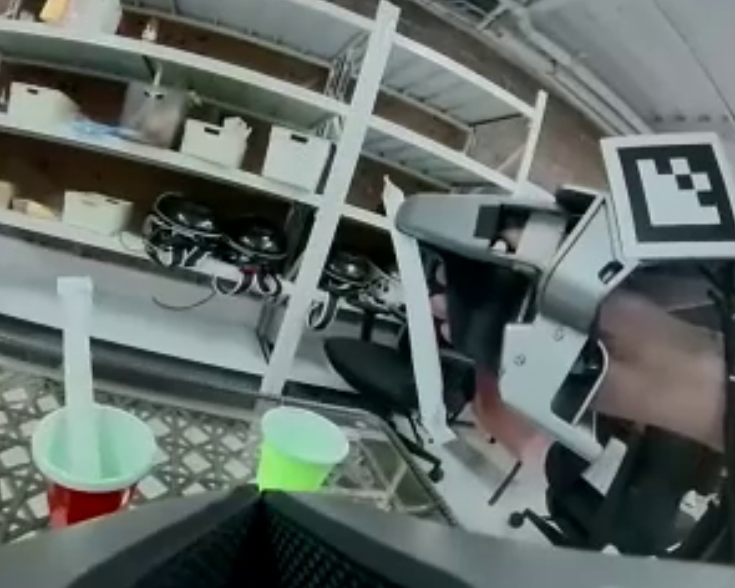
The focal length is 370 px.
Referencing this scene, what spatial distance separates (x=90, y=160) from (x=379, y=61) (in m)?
1.636

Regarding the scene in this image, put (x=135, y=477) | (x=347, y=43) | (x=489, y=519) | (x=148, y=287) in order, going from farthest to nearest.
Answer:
(x=148, y=287) → (x=347, y=43) → (x=489, y=519) → (x=135, y=477)

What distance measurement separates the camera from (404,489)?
0.423 meters

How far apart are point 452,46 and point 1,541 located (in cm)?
310.3

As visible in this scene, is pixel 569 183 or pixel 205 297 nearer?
pixel 205 297

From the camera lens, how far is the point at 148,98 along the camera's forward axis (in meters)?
1.249

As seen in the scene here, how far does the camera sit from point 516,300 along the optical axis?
0.233 metres

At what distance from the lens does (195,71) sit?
136.9 centimetres

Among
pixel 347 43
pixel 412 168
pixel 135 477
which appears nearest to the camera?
pixel 135 477

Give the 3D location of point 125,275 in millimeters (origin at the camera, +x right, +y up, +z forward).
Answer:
(-1415, 124, 1925)

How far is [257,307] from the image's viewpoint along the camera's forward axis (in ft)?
7.536

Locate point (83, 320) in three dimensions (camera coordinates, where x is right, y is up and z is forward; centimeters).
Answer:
(-18.3, -1.7, 19.9)

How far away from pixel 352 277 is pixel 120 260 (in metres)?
1.373

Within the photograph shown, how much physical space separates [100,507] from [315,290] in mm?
1612

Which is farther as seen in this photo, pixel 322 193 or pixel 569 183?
pixel 569 183

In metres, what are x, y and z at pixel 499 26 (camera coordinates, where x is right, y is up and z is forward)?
(0.982, 1.775, 2.334)

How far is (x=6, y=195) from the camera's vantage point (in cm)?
114.2

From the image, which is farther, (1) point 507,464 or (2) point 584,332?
(1) point 507,464

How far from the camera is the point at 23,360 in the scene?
1.050 ft

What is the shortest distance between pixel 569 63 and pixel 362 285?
2.198 metres

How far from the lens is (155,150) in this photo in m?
1.321

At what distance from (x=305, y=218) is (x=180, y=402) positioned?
6.172 feet

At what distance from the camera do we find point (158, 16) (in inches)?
64.06
